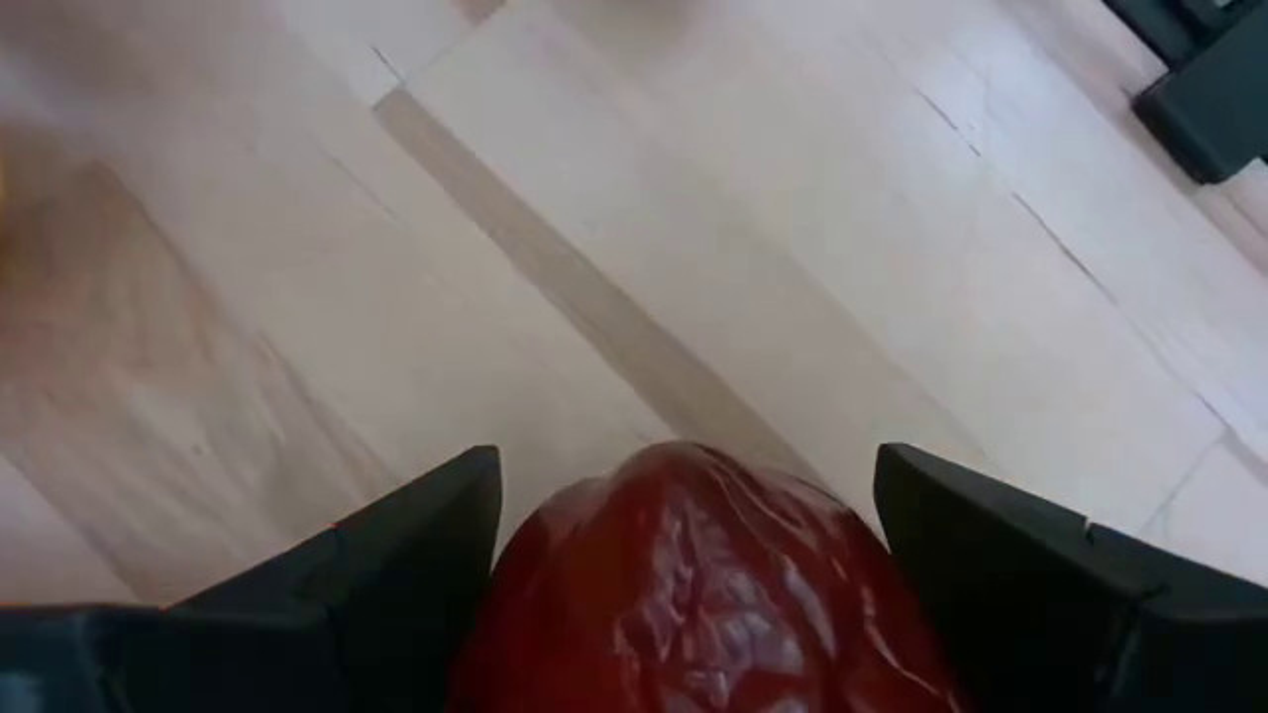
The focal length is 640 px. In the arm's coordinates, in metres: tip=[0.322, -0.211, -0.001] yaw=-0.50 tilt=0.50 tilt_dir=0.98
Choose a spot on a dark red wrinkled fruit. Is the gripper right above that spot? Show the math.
Dark red wrinkled fruit: at (704, 585)
Going straight down, the gripper lands at: (697, 474)
Error right in the picture: about -0.004 m
Error up in the picture: about -0.011 m
Picture right, in the arm's axes = (cos(yaw), sin(yaw)) = (cos(-0.50), sin(-0.50)) = (0.878, -0.479)
Picture up, in the arm's axes = (-sin(yaw), cos(yaw)) = (0.479, 0.878)
Move = error right * picture right + error up * picture up = -0.004 * (0.878, -0.479) + (-0.011) * (0.479, 0.878) = (-0.009, -0.008) m
New position = tip + move = (0.322, -0.211) + (-0.009, -0.008) = (0.313, -0.219) m
Distance to move = sqrt((-0.009)^2 + (-0.008)^2) = 0.012 m
Lined up (within 0.02 m)? 0.012 < 0.02, so yes
